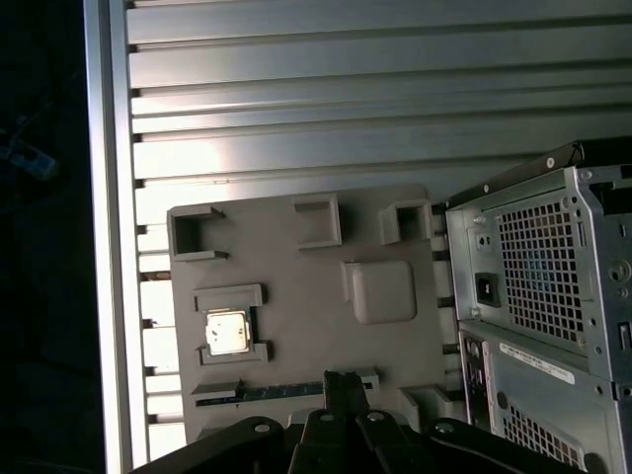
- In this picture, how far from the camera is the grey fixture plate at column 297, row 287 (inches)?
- I'd say 12.8 inches.
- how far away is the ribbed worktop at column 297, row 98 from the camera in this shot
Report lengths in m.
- The depth is 0.339 meters.
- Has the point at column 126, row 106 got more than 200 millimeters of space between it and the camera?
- yes
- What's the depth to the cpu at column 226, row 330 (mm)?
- The camera is 310 millimeters from the cpu at column 226, row 330.
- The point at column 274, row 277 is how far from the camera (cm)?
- Estimated at 32.5 centimeters.
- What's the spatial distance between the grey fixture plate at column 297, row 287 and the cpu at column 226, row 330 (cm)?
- ~6.6 centimeters
